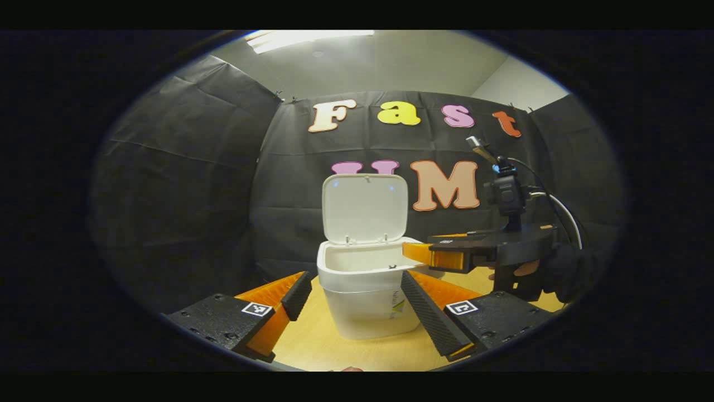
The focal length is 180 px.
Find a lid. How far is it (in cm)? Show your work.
Pixel: (365, 199)
Opposite edges: (322, 209), (407, 209)
Apparent size = 407 − 322 = 85 px
True size ≈ 19.7 cm
Distance = focal length × true size ÷ apparent size = 180 × 19.7 ÷ 85 = 41.7 cm
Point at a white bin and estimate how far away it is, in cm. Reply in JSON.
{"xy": [363, 263], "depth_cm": 38.9}
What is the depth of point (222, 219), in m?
0.623
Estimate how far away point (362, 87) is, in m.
1.932
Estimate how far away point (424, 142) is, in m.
0.796
